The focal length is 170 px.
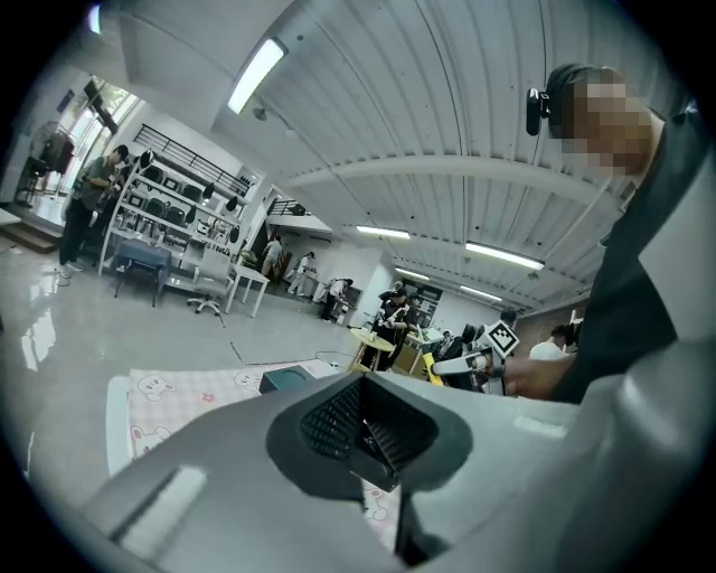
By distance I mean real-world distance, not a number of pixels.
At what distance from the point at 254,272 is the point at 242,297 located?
0.839 meters

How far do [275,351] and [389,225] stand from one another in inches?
129.75

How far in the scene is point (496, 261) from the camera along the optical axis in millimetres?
2864

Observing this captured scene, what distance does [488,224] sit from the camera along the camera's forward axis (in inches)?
82.76

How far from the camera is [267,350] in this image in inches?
76.66

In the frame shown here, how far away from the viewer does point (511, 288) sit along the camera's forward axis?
335.5 cm

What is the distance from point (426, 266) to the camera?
4734 mm

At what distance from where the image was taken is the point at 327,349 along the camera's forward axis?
2.793 meters

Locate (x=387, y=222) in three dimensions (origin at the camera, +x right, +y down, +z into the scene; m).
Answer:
(0.610, -1.434, 3.549)

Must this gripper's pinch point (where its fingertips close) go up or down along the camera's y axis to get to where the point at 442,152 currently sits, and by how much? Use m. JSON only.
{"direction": "up", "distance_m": 1.489}

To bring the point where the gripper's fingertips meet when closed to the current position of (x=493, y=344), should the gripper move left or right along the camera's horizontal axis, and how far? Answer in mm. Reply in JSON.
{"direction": "right", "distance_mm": 263}

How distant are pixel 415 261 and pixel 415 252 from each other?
60.4cm

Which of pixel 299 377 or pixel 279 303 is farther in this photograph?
pixel 279 303

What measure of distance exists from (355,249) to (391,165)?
3.110 meters

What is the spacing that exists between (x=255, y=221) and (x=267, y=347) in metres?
4.211

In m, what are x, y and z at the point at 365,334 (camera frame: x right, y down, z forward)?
(0.065, 0.552, 1.964)

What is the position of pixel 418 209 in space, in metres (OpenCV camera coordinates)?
(1.001, -1.316, 2.638)

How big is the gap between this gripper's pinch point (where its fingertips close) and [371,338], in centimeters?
186.7

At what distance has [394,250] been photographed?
15.458 feet

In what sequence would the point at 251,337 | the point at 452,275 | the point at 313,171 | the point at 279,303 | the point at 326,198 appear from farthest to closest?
the point at 452,275, the point at 279,303, the point at 326,198, the point at 313,171, the point at 251,337

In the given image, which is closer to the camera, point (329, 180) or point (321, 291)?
point (329, 180)

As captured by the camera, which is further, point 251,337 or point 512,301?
point 512,301

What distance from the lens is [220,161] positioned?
491.2 centimetres

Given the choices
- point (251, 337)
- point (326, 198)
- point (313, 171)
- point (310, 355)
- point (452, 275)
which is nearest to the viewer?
point (251, 337)

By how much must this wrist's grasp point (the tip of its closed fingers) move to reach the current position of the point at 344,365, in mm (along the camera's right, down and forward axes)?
(-249, 1143, 2350)

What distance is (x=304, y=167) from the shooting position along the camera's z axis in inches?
102.43

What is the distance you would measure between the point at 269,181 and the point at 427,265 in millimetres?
4493
